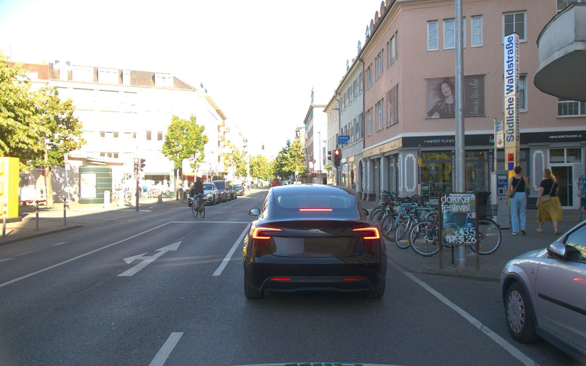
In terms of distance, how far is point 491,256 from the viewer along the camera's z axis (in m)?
9.56

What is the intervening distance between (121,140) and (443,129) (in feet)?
211

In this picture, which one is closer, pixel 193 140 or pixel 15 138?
pixel 15 138

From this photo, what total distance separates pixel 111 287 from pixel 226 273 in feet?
6.09

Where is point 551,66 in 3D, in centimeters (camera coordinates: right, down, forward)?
(527, -224, 1023)

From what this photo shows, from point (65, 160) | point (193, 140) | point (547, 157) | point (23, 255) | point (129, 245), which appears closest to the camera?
point (23, 255)

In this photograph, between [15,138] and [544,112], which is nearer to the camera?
[15,138]

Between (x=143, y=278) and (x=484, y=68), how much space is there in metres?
23.2

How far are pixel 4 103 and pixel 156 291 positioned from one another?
17148mm

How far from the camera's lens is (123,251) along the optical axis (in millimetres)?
11229

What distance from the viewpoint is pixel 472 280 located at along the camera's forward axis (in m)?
7.72

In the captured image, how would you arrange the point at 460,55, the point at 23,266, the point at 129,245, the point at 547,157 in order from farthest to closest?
the point at 547,157 → the point at 129,245 → the point at 23,266 → the point at 460,55

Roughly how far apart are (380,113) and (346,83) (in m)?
15.6

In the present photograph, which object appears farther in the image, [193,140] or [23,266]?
[193,140]

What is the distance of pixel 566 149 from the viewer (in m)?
24.9

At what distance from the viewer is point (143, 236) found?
47.0 ft

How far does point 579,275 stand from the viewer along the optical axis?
3864 millimetres

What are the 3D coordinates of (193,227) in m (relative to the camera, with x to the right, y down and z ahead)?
(-3.57, 1.54, 16.92)

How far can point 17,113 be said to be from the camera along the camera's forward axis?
68.7 feet

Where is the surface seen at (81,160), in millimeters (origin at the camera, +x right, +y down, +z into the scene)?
(-18684, -1633, 42680)

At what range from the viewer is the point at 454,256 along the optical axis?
30.2 ft

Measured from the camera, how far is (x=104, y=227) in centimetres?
1797

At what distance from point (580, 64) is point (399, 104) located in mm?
18412
